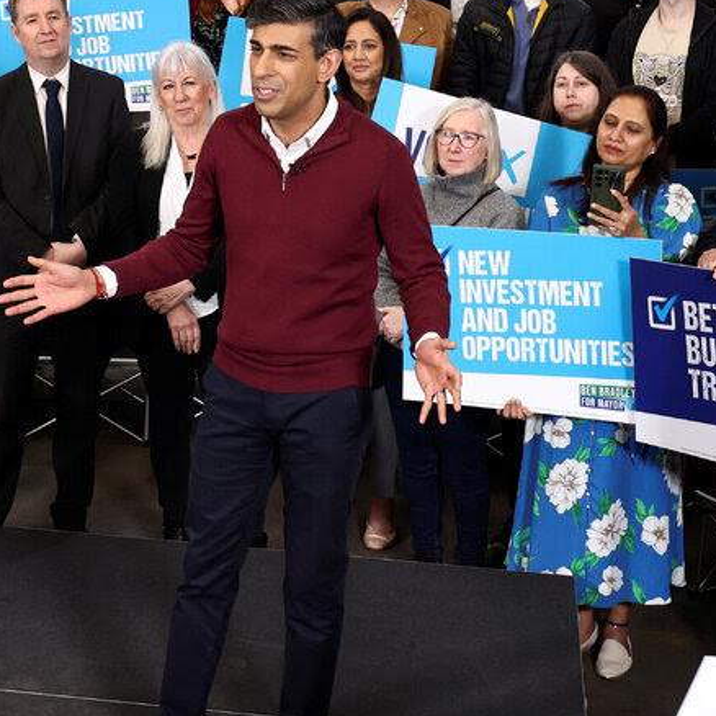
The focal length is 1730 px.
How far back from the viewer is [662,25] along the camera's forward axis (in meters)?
7.34

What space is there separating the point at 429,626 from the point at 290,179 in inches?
69.2

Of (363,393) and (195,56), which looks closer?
(363,393)

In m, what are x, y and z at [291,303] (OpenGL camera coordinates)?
(-0.16, 0.13, -4.10)

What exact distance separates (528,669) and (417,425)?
4.19 feet

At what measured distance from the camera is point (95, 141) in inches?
236

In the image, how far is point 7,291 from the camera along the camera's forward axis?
4891mm

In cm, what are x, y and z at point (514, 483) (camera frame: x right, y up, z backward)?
(66, -53, -736)

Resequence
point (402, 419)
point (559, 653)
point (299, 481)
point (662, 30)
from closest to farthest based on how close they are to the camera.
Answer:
1. point (299, 481)
2. point (559, 653)
3. point (402, 419)
4. point (662, 30)

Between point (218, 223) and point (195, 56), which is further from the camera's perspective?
point (195, 56)

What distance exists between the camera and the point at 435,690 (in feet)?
16.1

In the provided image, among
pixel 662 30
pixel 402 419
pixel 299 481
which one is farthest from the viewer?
pixel 662 30

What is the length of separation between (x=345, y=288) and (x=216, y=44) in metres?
4.19

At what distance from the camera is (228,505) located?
421 cm

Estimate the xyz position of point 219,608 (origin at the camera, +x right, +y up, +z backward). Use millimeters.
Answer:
(-343, -623, -4276)

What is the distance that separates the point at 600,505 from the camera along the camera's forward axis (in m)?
5.69

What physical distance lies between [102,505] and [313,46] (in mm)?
3536

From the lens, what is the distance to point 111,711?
4.72 metres

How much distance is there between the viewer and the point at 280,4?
4.01 m

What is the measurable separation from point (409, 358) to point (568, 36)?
2.24 meters

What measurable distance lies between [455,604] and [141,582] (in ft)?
3.28

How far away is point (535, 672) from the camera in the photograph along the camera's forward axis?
5.01 m
